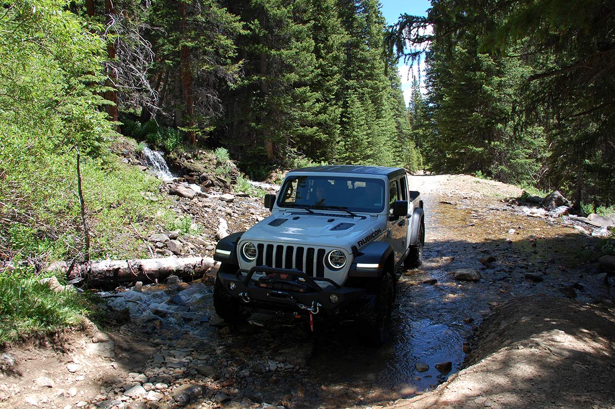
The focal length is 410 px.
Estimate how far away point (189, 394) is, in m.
4.246
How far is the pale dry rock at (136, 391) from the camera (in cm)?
414.5
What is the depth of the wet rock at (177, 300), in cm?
694.1
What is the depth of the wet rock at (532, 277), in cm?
830.5
